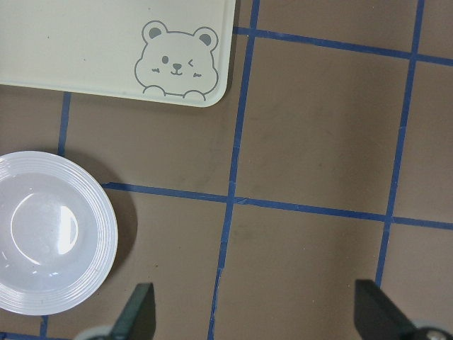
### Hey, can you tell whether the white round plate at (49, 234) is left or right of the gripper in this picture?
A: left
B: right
A

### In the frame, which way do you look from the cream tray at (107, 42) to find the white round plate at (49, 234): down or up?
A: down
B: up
A

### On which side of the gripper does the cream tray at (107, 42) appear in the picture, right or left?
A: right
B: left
B

